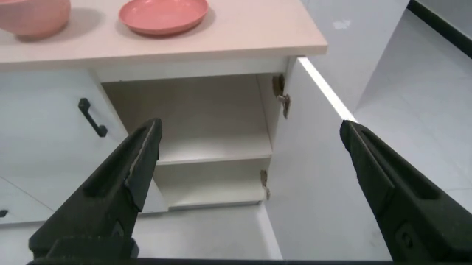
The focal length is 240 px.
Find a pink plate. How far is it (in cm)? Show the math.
Location: (153, 17)
Edge pixels: (119, 17), (203, 17)
Size in the image = 203 - 119 = 84 px
True size ≈ 16.1 cm
Distance = focal length × true size / size in the image = 240 × 16.1 / 84 = 46.0 cm
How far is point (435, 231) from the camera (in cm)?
6.6
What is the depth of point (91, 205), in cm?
7.3
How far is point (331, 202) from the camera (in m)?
0.431
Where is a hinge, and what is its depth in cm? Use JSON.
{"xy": [262, 171], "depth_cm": 88.6}
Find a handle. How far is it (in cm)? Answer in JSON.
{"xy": [84, 104], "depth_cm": 48.3}
